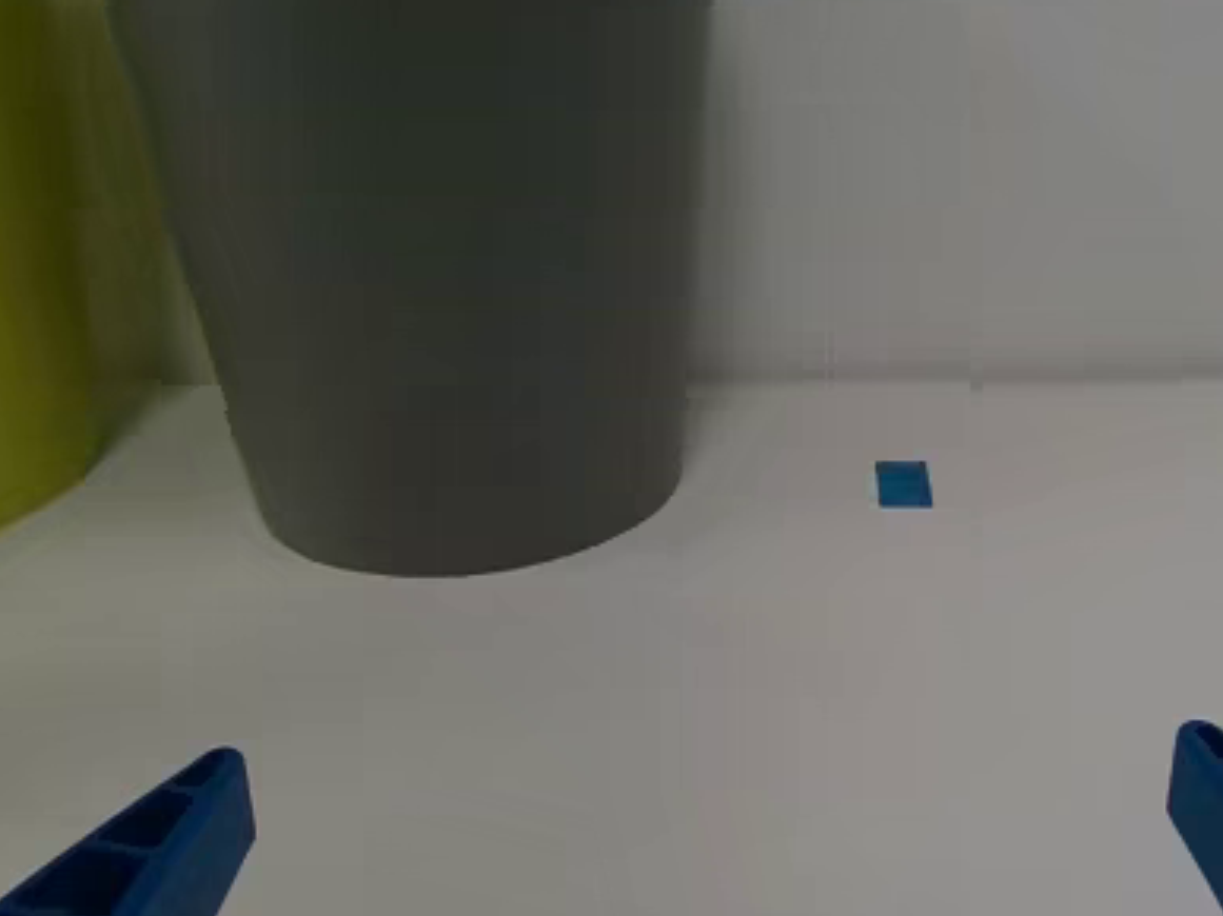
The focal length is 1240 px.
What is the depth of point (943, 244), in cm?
53.6
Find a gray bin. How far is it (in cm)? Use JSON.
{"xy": [425, 146], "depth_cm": 33.8}
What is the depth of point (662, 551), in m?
0.41
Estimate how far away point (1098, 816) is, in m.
0.29
